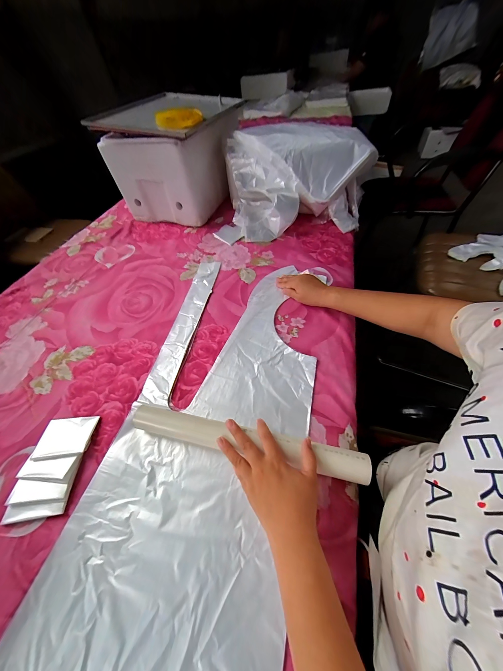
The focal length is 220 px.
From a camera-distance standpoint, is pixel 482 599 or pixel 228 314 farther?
pixel 228 314

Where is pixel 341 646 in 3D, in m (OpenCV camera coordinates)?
(0.075, 0.258, 0.186)

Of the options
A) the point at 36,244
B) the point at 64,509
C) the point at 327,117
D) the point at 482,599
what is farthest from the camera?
the point at 327,117

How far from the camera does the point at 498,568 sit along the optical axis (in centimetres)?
15.4

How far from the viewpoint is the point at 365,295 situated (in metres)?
0.43

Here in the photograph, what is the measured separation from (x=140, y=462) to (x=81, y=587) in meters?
0.14

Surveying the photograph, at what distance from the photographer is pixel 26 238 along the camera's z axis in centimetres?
116.2

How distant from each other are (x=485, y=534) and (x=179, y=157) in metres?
0.84

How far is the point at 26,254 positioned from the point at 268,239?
1.26 metres

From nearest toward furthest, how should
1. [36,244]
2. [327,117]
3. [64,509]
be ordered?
[64,509], [36,244], [327,117]

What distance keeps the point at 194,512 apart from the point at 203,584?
0.07 m

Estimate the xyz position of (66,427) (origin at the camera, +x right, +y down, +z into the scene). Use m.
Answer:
(-0.316, 0.157, 0.382)

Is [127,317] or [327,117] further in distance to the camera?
[327,117]

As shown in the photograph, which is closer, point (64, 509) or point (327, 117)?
point (64, 509)

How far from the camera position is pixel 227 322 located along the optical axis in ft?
1.69

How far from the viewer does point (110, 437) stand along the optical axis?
0.38 meters

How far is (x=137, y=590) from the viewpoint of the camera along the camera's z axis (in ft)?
0.89

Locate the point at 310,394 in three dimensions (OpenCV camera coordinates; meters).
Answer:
(0.105, 0.105, 0.401)

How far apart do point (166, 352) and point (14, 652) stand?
0.40m

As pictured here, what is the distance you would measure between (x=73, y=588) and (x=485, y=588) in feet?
1.38

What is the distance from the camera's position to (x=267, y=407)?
15.47 inches

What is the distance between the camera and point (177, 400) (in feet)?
1.35

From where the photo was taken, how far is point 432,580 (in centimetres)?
18.2
